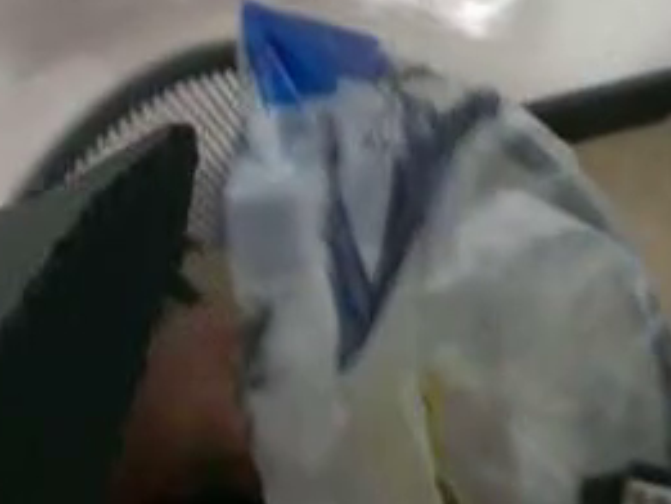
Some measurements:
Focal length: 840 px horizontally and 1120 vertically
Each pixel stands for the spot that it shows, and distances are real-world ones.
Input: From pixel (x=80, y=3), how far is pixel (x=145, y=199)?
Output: 34.1 cm
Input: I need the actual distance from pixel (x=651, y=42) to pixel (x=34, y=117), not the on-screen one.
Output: 53.2 cm
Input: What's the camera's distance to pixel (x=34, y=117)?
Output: 52.7 cm
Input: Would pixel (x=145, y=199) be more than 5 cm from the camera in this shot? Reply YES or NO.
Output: YES
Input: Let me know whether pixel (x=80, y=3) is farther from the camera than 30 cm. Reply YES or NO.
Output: YES
